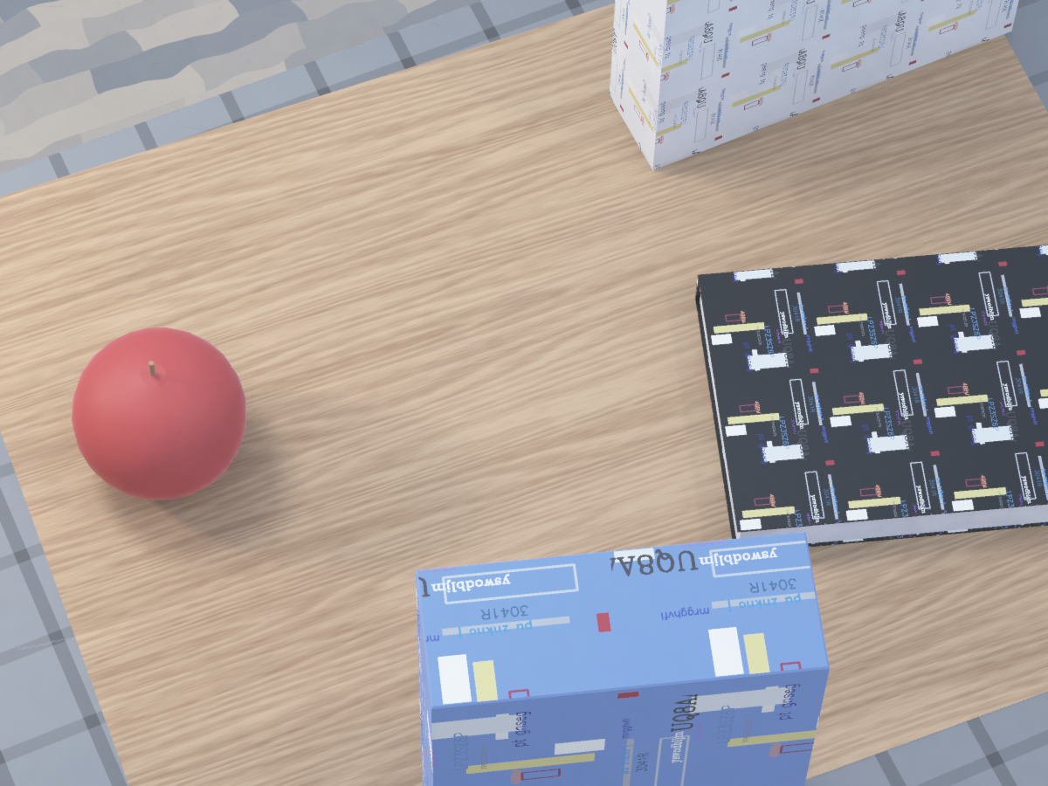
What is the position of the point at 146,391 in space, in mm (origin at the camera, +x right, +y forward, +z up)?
(-176, 1605, 1)

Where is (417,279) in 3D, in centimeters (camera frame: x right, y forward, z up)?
(-5.3, 172.5, 5.6)

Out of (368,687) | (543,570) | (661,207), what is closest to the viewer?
(543,570)

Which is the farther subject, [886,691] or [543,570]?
[886,691]

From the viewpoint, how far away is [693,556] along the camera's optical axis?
139.3 cm

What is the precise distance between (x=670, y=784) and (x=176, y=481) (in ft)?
0.995

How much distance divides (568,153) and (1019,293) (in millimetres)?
242

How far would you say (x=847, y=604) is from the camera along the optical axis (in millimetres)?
1640

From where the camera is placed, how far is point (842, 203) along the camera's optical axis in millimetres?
1750

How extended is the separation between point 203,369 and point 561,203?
231 millimetres

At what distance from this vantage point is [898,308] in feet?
5.555

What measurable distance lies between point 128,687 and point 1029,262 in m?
0.488

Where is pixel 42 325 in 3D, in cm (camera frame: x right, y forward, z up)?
(-23.8, 170.9, 3.4)

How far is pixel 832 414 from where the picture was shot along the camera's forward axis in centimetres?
166.3

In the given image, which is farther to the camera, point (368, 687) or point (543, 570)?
point (368, 687)

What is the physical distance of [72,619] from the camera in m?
1.631

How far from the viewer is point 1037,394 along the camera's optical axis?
5.480 feet

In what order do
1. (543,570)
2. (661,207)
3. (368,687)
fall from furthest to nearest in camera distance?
(661,207), (368,687), (543,570)

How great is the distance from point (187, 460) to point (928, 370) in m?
0.362

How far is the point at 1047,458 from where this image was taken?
1653mm

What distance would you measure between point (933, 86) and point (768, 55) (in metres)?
0.116

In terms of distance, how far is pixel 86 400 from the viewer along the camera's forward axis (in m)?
1.617
